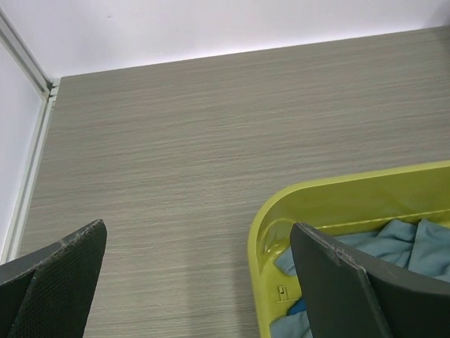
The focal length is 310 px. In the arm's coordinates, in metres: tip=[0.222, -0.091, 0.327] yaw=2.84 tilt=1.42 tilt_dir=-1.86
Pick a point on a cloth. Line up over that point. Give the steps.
Cloth: at (425, 248)
Where the gripper would land: (228, 323)
Gap right in the picture: about 0.247 m
Gap up in the picture: about 0.070 m
Picture right, in the arm's axes = (cos(yaw), sin(yaw)) = (cos(2.84), sin(2.84)) = (-0.955, 0.297)
Picture up, in the arm's axes = (-sin(yaw), cos(yaw)) = (-0.297, -0.955)
Move = gap right * picture right + gap up * picture up = 0.247 * (-0.955, 0.297) + 0.070 * (-0.297, -0.955) = (-0.257, 0.007) m
Goal = tip + move = (0.222, -0.091) + (-0.257, 0.007) = (-0.035, -0.084) m
Length of the move = sqrt((-0.257)^2 + 0.007^2) = 0.257 m
Lined up before moving (within 0.02 m)? 0.257 >= 0.02, so no
